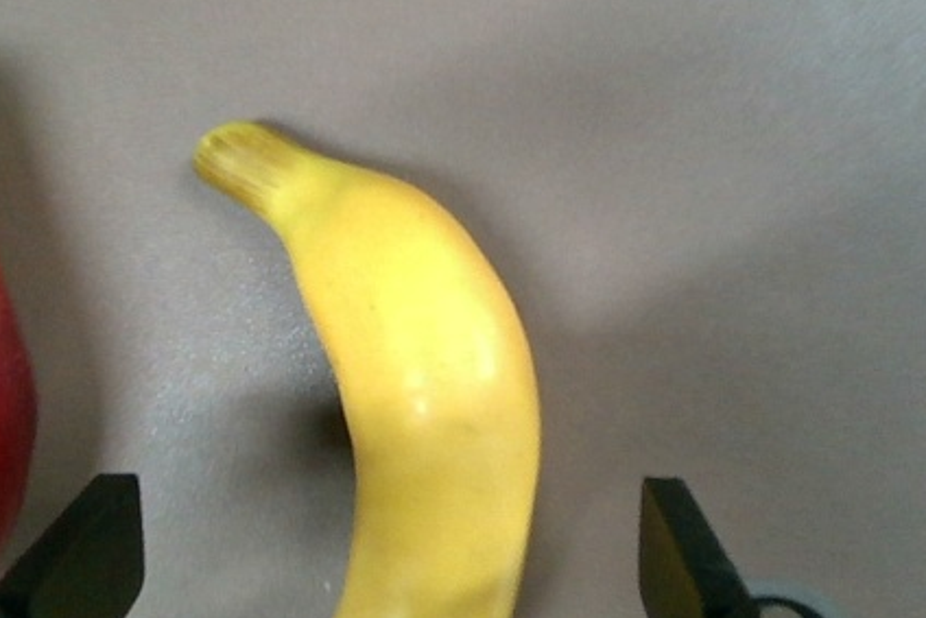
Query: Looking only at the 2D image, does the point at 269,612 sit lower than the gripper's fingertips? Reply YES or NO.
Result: YES
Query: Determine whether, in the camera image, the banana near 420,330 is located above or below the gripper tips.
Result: above
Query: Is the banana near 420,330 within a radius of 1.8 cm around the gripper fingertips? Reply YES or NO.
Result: NO
